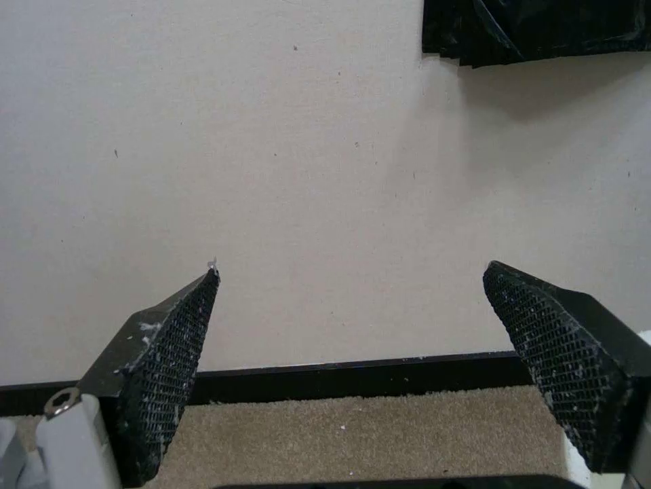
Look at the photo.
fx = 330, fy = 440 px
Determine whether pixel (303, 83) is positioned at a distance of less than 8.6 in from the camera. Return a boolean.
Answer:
false
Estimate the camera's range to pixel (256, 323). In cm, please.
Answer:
approx. 53.6 cm
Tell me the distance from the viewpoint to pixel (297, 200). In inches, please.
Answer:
approx. 18.3 in
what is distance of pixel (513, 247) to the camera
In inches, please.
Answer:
approx. 18.8 in
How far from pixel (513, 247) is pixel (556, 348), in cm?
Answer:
approx. 43.7 cm
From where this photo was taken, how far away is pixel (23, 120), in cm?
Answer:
approx. 43.8 cm
